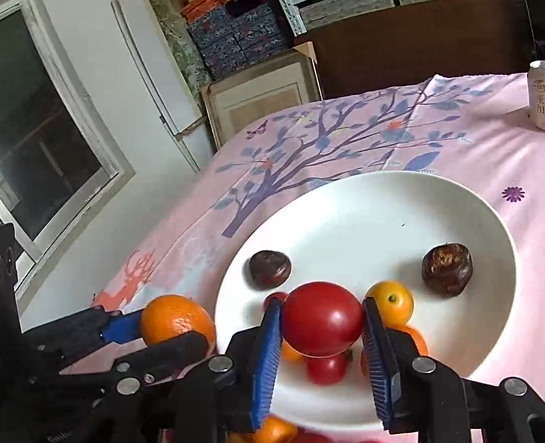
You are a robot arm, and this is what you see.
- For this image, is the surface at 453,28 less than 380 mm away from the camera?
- No.
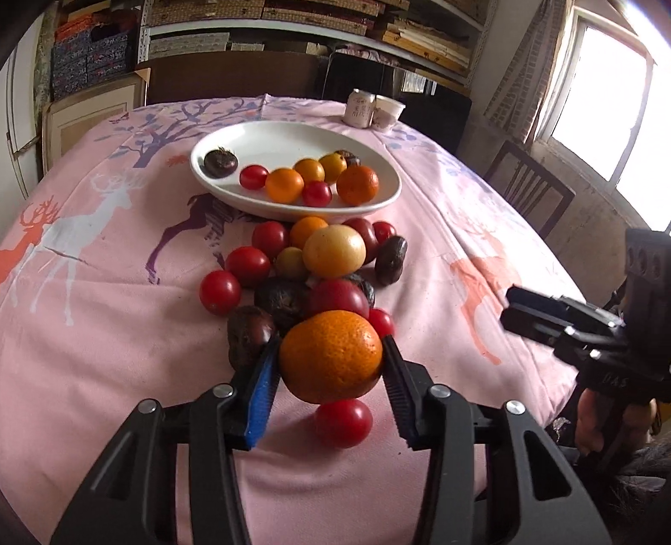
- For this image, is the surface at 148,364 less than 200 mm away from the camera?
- Yes.
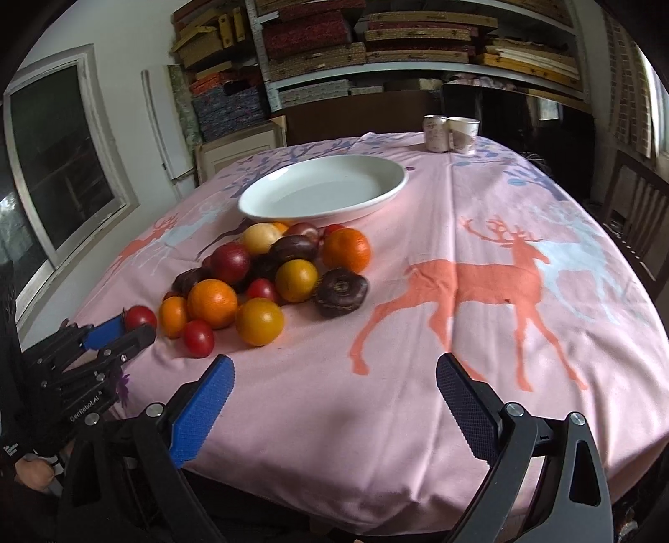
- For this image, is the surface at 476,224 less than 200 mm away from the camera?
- No.
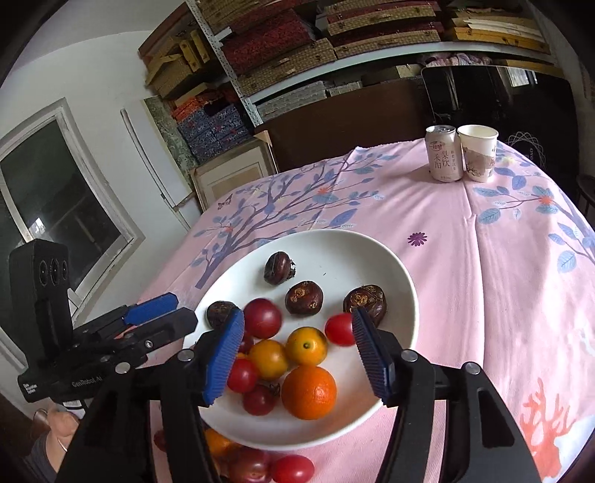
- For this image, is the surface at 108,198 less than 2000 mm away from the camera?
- Yes.
